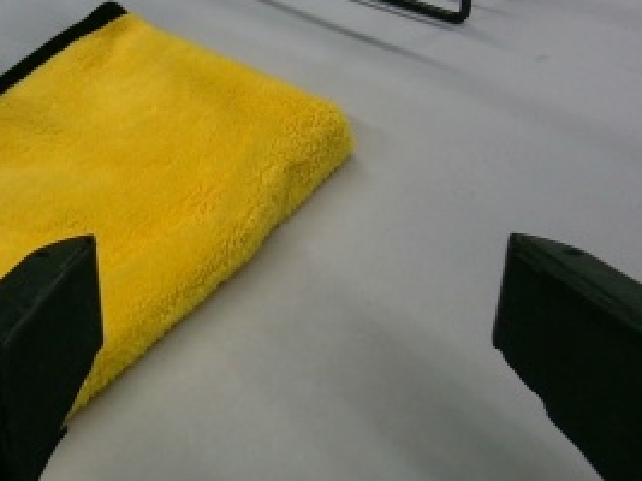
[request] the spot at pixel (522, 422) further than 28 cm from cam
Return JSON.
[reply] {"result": false}
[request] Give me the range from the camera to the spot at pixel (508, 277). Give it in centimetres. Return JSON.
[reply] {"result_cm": 9.8}
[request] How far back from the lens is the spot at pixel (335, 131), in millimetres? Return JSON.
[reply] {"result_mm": 178}
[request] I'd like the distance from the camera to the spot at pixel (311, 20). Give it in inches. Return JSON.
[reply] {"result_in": 9.7}
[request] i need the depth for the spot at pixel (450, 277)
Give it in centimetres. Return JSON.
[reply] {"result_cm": 16.1}
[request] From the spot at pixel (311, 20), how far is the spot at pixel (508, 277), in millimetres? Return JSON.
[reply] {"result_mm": 189}
